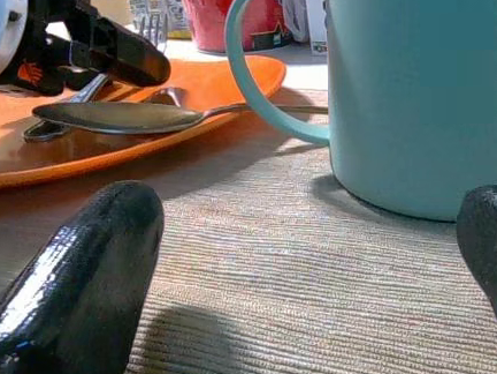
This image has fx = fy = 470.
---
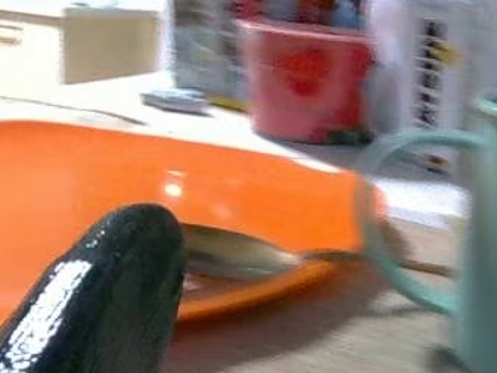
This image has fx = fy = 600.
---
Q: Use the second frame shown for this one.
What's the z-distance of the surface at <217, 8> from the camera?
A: Estimated at 0.552 m.
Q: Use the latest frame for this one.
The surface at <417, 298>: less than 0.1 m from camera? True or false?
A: false
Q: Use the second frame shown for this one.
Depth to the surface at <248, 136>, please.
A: Depth: 0.469 m.
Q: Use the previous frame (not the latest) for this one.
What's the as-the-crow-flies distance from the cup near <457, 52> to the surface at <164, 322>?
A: Close to 0.090 m.
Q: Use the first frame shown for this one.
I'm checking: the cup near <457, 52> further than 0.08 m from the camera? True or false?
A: true
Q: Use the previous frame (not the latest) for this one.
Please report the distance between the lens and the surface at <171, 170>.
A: Roughly 0.178 m from the viewpoint.
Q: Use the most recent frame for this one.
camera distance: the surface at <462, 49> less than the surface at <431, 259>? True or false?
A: false
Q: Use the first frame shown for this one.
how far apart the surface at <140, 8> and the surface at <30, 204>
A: About 0.443 m apart.
